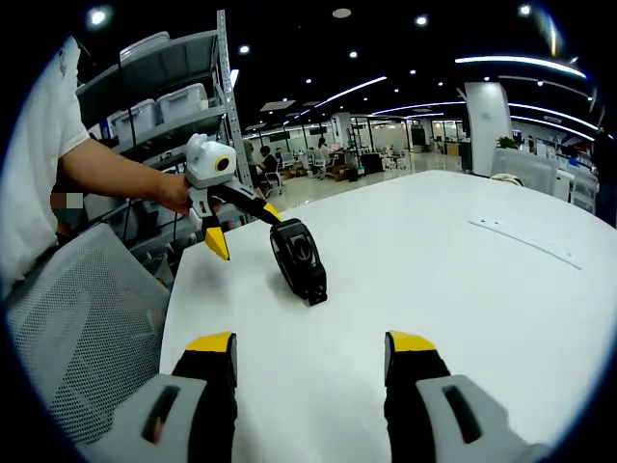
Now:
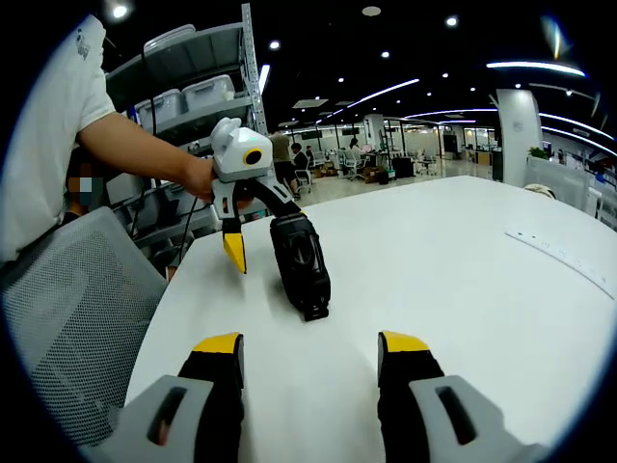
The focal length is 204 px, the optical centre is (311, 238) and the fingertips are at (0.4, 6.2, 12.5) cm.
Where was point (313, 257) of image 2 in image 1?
[311, 253]
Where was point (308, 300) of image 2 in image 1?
[309, 289]
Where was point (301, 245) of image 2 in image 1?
[302, 245]
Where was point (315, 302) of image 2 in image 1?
[316, 289]
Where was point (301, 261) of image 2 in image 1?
[303, 258]
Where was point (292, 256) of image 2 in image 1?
[296, 254]
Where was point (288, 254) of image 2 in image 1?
[293, 253]
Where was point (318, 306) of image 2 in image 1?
[320, 292]
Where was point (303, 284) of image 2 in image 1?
[303, 276]
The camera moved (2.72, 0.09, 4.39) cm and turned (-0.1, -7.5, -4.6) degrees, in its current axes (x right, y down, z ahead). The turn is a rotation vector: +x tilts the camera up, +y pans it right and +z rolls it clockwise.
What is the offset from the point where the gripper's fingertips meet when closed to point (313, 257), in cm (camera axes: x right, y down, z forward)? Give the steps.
Same point in image 1: (311, 253)
Lens distortion: small
With the camera's turn undone = (311, 253) rotated by (0.1, 7.5, 4.6) degrees = (337, 254)
Parallax in x = 337 − 313 = 24 px
Pixels from centre = 337 − 311 = 26 px
Depth = (focal length × move right − pixels from centre × move ahead) ÷ parallax = (204 × 2.72 − 26 × 4.39) ÷ 24 = (554.88 − 114.14) ÷ 24 = 440.74 ÷ 24 = 18.4 cm
Right of the camera = (x − centre x) × depth ÷ focal length = (313 − 311) × 18.4 ÷ 204 = 0.2 cm
Down from the camera = (y − centre y) × depth ÷ focal length = (257 − 238) × 18.4 ÷ 204 = 1.7 cm
From the fingertips = (right, down, depth) − fingertips = (0.2, 1.7, 18.4) − (0.4, 6.2, 12.5) = (-0.2, -4.5, 5.9) cm
Would closing now pinch that exact spot? no
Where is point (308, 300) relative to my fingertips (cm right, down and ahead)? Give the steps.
Same point in image 1: (309, 289)
Lens distortion: small
With the camera's turn undone = (309, 289) rotated by (0.1, 7.5, 4.6) degrees = (332, 290)
Parallax in x = 332 − 308 = 24 px
Pixels from centre = 332 − 311 = 21 px
Depth = (focal length × move right − pixels from centre × move ahead) ÷ parallax = (204 × 2.72 − 21 × 4.39) ÷ 24 = (554.88 − 92.19) ÷ 24 = 462.69 ÷ 24 = 19.3 cm
Right of the camera = (x − centre x) × depth ÷ focal length = (308 − 311) × 19.3 ÷ 204 = -0.3 cm
Down from the camera = (y − centre y) × depth ÷ focal length = (300 − 238) × 19.3 ÷ 204 = 5.9 cm
From the fingertips = (right, down, depth) − fingertips = (-0.3, 5.9, 19.3) − (0.4, 6.2, 12.5) = (-0.7, -0.3, 6.8) cm
Would closing now pinch that exact spot? no
